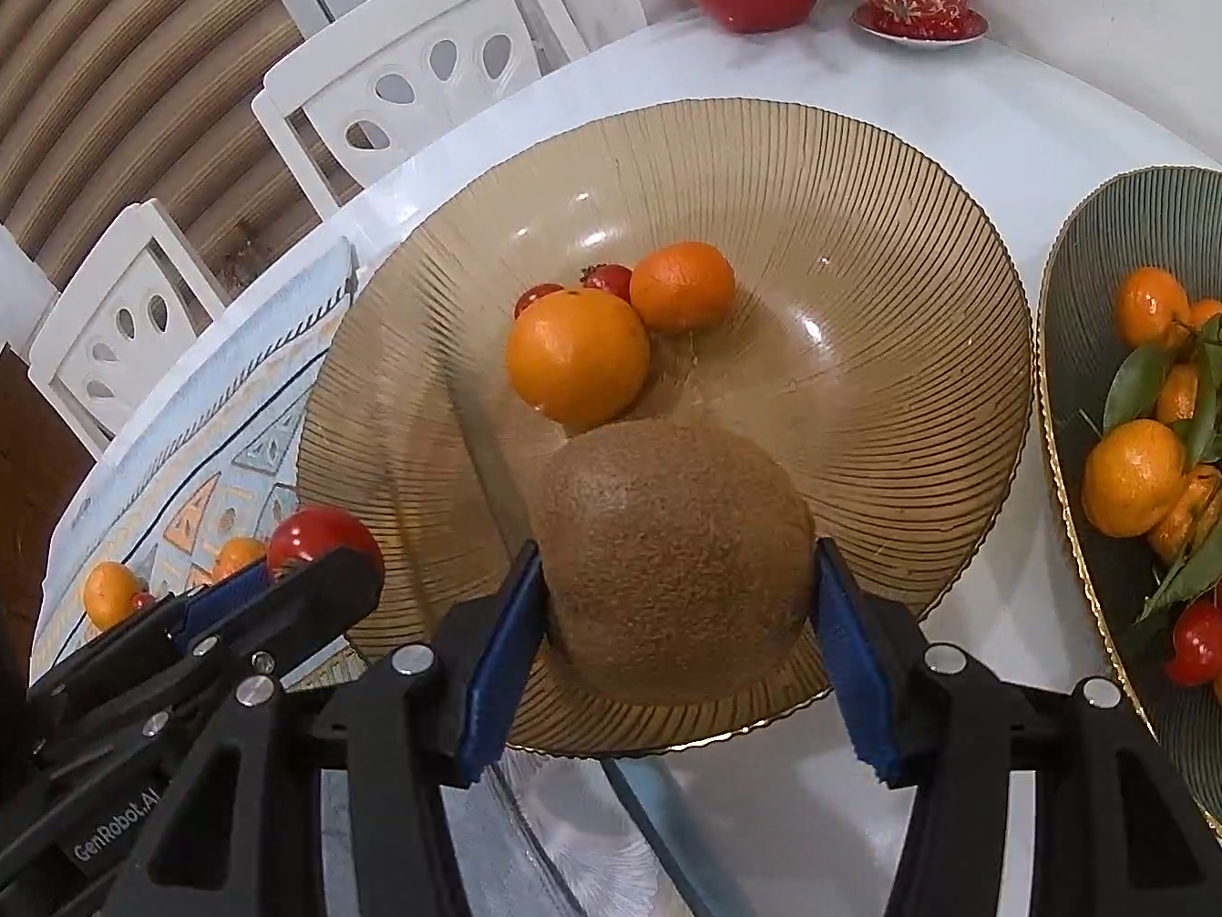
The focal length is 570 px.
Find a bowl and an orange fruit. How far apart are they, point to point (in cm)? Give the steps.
Bowl: at (875, 355), depth ≈ 21.2 cm
Orange fruit: at (576, 355), depth ≈ 21.3 cm
Offset in the image plane ≈ 11.7 cm
Depth offset = 21.3 − 21.2 = 0.1 cm
Straight-line distance = √(offset in the image plane² + depth offset²) = √(11.7² + 0.1²) = 11.7 cm
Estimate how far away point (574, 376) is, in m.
0.21
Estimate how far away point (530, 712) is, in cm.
13.1
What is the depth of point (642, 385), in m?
0.25
